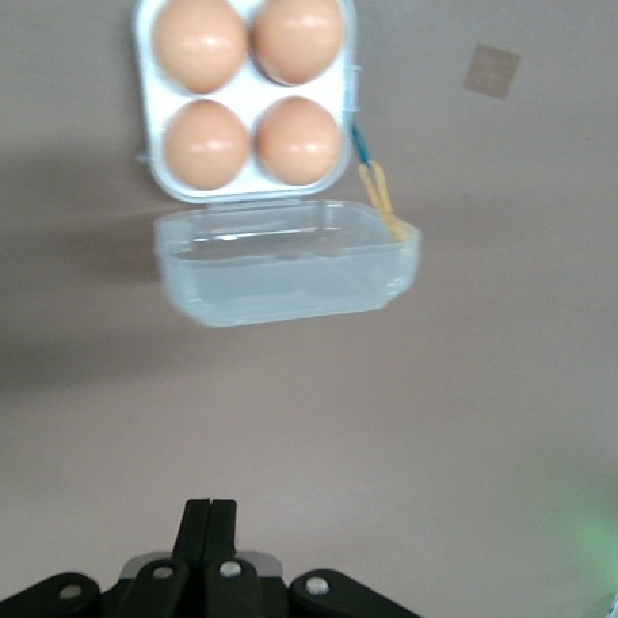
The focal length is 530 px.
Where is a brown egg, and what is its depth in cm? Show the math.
Location: (208, 145)
Edge pixels: (182, 181), (229, 110)
Span in pixels = √((229 - 182)² + (181 - 110)²) = 85 px
True span ≈ 3.9 cm
Depth = focal length × true span / span in pixels = 530 × 3.9 / 85 = 24.3 cm
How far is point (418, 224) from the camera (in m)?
0.336
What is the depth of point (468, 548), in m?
0.499
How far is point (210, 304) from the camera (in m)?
0.197
